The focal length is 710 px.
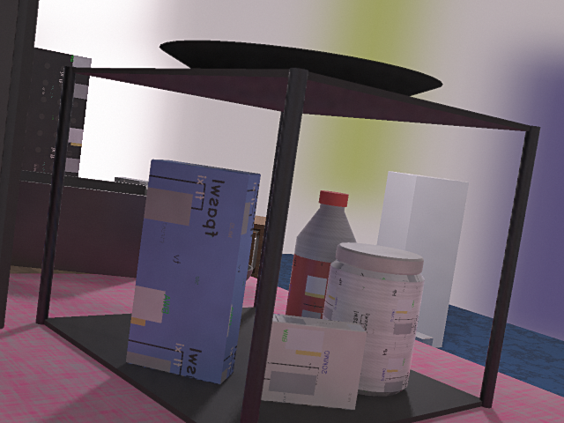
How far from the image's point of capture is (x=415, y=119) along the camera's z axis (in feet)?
2.31

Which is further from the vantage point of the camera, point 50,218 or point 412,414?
point 50,218

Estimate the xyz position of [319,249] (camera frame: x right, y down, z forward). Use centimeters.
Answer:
(3.8, 3.9, 71.8)

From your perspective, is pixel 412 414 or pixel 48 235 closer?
pixel 412 414

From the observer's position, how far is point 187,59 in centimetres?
62.6

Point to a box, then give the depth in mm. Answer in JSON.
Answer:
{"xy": [192, 269], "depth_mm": 612}

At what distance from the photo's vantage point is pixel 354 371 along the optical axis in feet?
1.95

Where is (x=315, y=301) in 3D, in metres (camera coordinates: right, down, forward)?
(0.034, 0.092, 0.721)

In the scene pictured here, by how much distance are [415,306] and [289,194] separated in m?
0.24

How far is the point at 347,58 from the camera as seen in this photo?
21.52 inches

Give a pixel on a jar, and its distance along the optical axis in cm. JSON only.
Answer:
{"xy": [379, 308], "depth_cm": 63.0}

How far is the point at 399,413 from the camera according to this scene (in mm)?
608

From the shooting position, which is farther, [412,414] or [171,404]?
[412,414]

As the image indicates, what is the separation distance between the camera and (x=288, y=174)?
18.09 inches

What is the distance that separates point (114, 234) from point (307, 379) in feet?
1.65

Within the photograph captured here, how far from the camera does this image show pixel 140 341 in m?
0.63

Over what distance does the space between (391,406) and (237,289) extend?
16.9 cm

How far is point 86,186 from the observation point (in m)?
1.18

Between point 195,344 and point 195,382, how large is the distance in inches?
1.26
